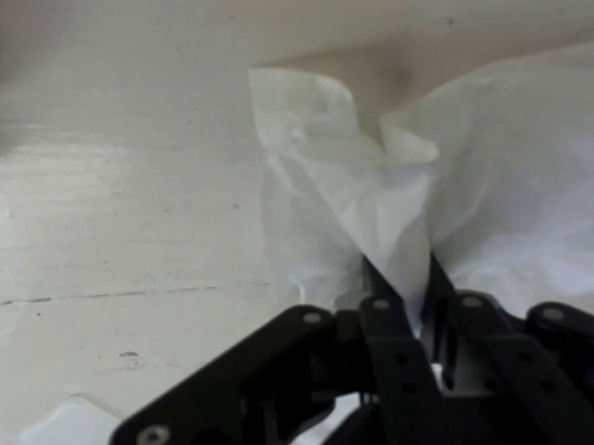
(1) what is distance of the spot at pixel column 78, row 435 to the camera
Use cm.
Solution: Roughly 22.0 cm from the viewpoint.
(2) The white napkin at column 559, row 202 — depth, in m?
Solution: Around 0.155 m.
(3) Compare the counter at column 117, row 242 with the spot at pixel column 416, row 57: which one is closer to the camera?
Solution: Should be the spot at pixel column 416, row 57.
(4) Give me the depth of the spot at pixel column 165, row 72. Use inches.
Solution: 5.3 in, roughly.
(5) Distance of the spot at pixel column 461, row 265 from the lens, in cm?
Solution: It's roughly 15.7 cm from the lens.
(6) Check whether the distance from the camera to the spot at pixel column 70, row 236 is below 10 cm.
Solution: no
